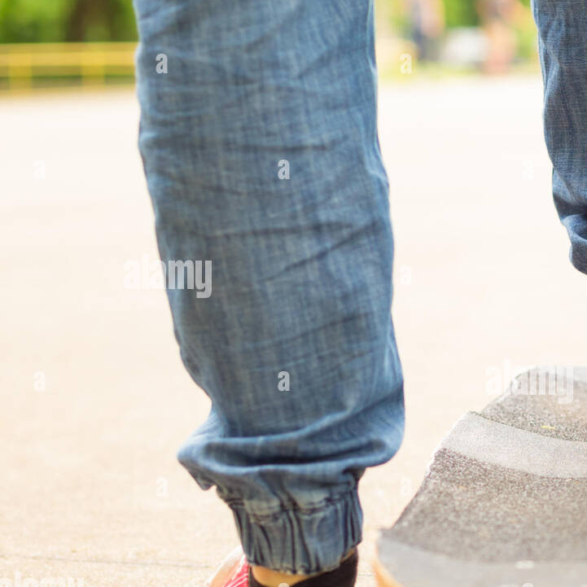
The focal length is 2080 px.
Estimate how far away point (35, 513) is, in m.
1.541
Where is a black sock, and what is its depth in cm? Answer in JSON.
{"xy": [309, 585], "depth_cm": 115.4}
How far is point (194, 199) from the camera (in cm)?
106.0
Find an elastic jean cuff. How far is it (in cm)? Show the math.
Pixel: (300, 533)
Endpoints: (240, 538), (362, 529)
Size in pixels = sqrt((362 - 240)^2 + (538 - 529)^2) = 122 px
Actual size: about 6.6 cm
Distance = focal length * actual size / size in pixels = 2080 * 6.6 / 122 = 112.5 cm
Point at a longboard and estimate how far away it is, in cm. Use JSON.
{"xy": [582, 577], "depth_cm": 105.3}
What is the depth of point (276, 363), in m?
1.073
